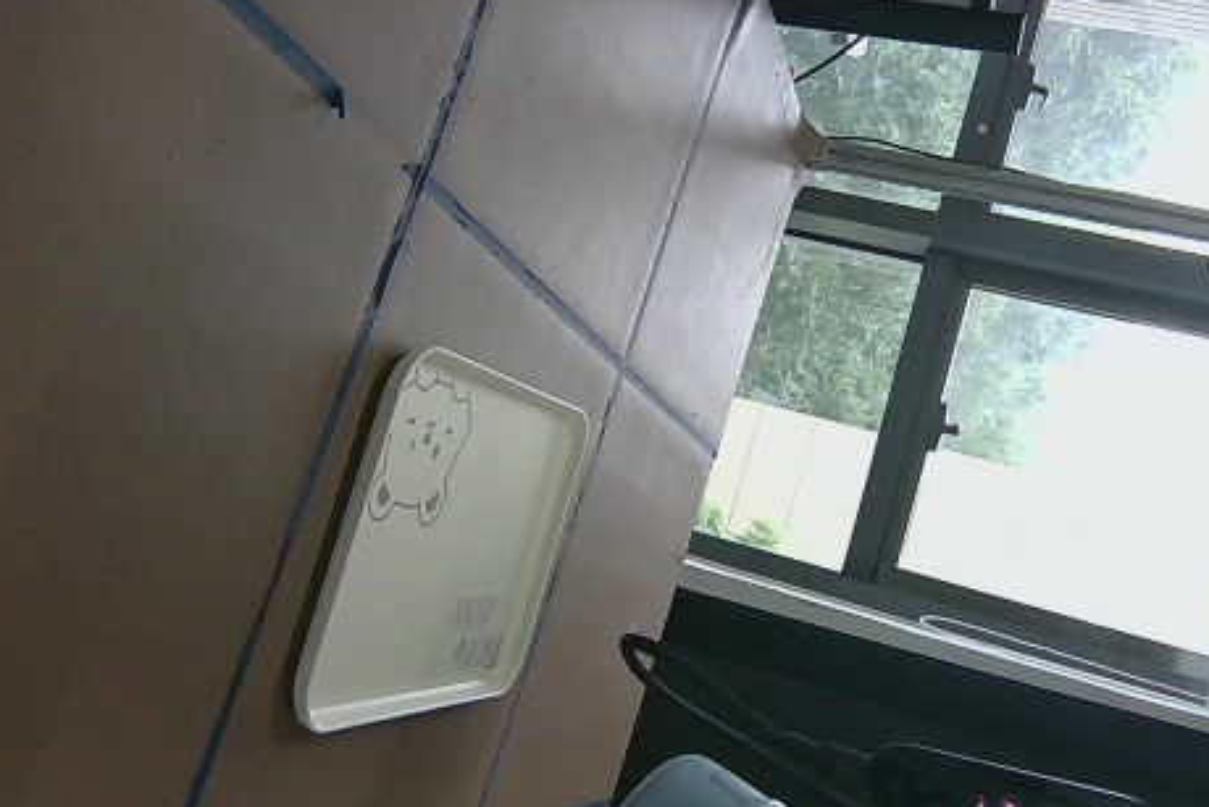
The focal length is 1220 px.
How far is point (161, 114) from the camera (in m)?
0.463
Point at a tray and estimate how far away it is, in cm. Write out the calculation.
Location: (453, 527)
Edge pixels: (394, 716), (500, 375)
Span in pixels = √((500 - 394)² + (716 - 375)²) = 357 px
Real span ≈ 22.2 cm
Distance = focal length × real span / span in pixels = 1220 × 22.2 / 357 = 75.9 cm
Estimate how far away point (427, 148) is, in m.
0.649
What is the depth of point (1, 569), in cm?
44.0
